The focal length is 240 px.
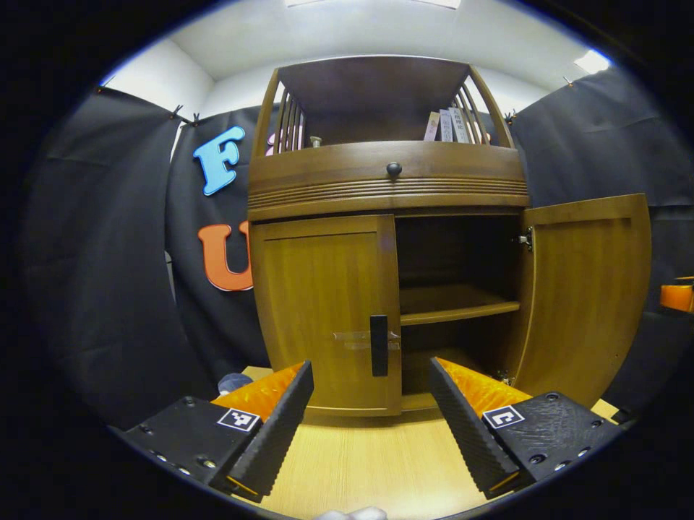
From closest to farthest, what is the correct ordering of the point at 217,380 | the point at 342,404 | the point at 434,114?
the point at 342,404
the point at 434,114
the point at 217,380

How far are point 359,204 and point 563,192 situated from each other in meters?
0.983

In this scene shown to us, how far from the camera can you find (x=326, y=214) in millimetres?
382

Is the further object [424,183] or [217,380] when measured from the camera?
[217,380]

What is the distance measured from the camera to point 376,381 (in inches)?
15.41

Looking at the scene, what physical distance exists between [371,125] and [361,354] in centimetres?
78.4

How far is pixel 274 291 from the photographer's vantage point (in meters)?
0.399

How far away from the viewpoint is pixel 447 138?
511 millimetres

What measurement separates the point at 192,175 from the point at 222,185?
0.196 m

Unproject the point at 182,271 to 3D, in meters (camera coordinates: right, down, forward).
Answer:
(-0.705, 0.053, 0.803)

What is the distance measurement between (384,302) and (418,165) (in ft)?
0.900

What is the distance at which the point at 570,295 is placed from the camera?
0.755ft

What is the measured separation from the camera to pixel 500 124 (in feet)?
1.102

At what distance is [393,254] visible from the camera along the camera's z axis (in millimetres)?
371

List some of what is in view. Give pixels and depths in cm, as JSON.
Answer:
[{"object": "wooden shoe cabinet", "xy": [388, 238], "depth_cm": 37.1}]

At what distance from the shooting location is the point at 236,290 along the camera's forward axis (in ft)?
2.649

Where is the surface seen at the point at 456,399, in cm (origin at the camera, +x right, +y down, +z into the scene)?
(5.2, 7.9, 8.5)

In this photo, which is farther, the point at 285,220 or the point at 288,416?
the point at 285,220
